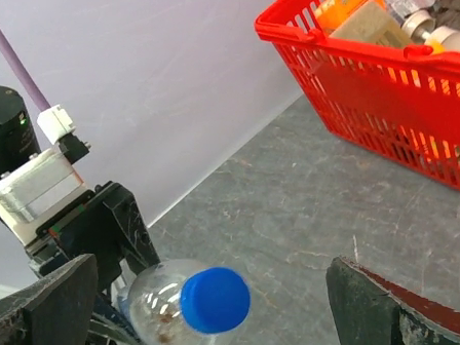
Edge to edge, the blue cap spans 3.3 centimeters.
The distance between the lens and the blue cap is 18.3 centimeters.
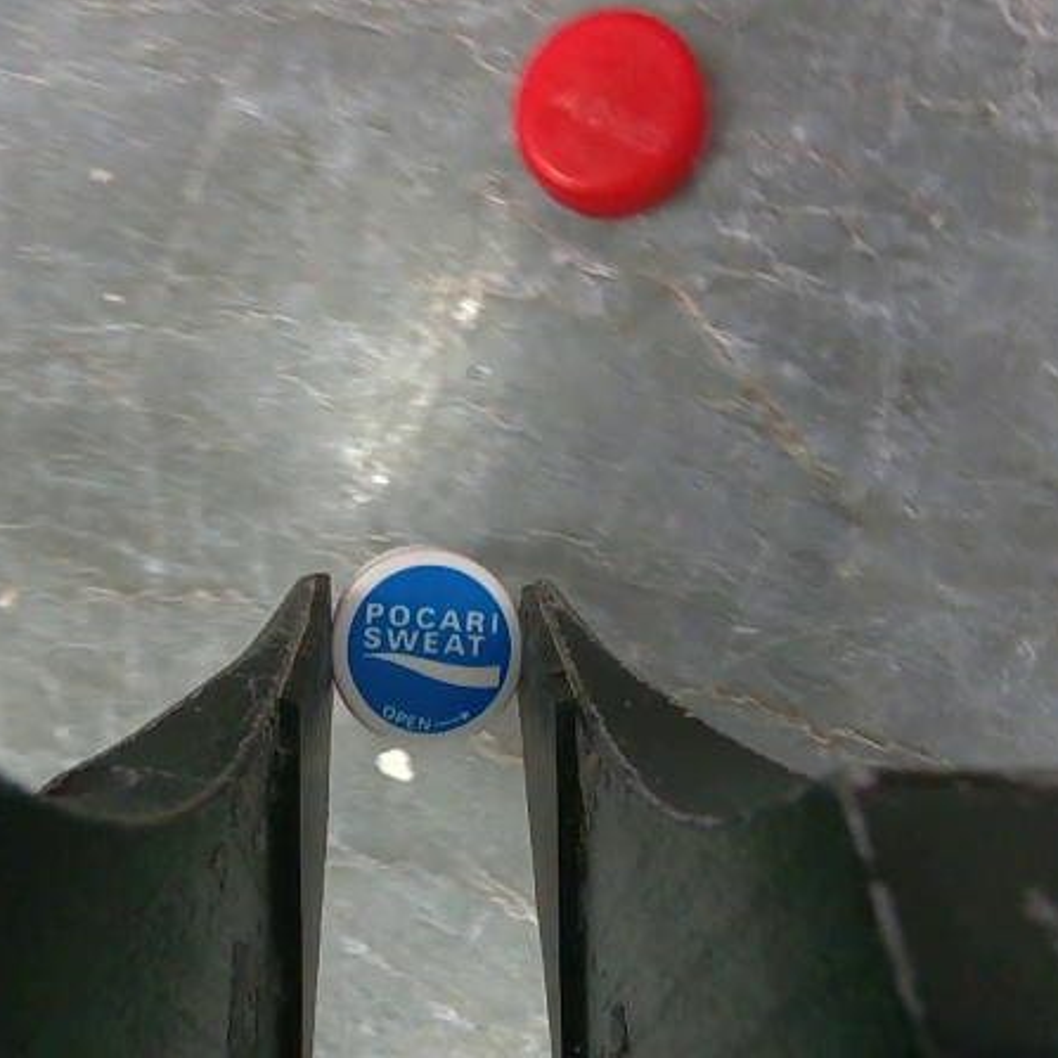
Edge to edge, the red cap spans 3.1 centimeters.
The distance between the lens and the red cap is 14.9 centimeters.
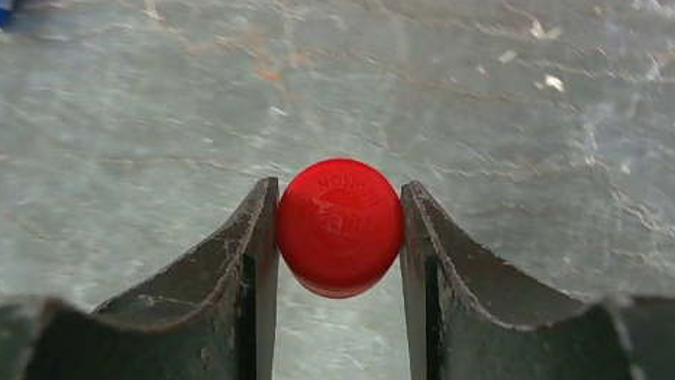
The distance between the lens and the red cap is 13.2 centimeters.
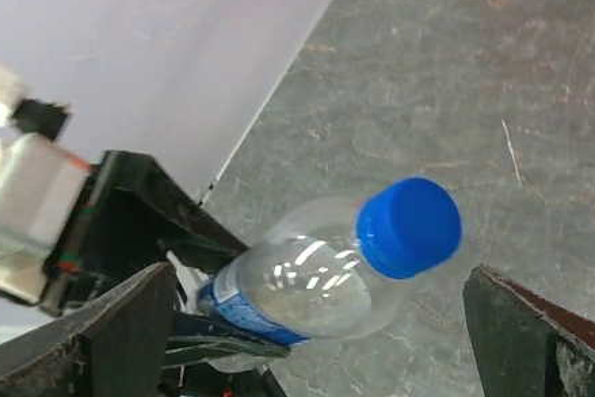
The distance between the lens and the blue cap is 16.4 centimeters.
